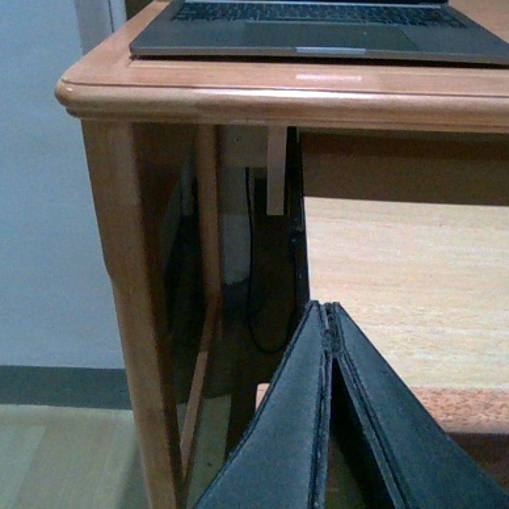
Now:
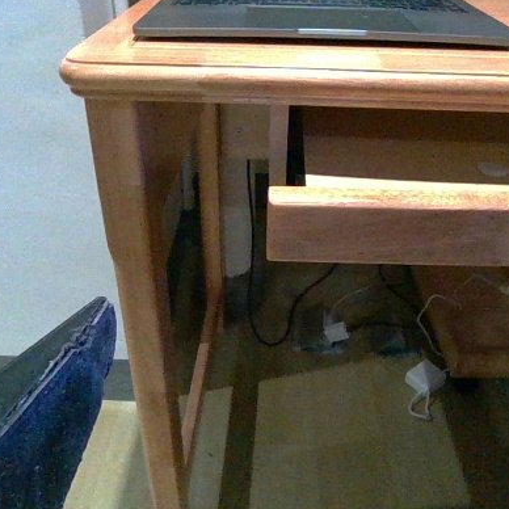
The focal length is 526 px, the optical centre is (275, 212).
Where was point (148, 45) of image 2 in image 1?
[145, 64]
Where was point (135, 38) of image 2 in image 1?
[132, 57]
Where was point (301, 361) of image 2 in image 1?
hidden
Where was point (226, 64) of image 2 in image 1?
[223, 86]
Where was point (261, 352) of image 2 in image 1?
[260, 359]
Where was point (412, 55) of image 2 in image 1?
[412, 75]
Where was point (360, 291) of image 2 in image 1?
hidden
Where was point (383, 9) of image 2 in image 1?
[382, 25]
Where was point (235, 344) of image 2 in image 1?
[234, 351]
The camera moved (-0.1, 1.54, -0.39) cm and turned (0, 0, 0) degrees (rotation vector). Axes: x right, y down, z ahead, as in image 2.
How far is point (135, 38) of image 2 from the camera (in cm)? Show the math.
Match in image 1: (132, 57)
Lens distortion: small
Without the rotation = (132, 57) rotated by (0, 0, 0) degrees = (132, 57)
Shift in y = 57 − 38 = 19 px
Pixels from centre = 57 − 212 = -155 px
Depth = (focal length × move down − pixels from centre × move ahead) / shift = (526 × 1.54 − (-155) × (-0.39)) / 19 = (810.04 − 60.45) / 19 = 749.59 / 19 = 39.5 cm
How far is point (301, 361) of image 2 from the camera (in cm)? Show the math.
Match in image 1: hidden, so can't triangulate
Depth by eye ≈ 105.3 cm
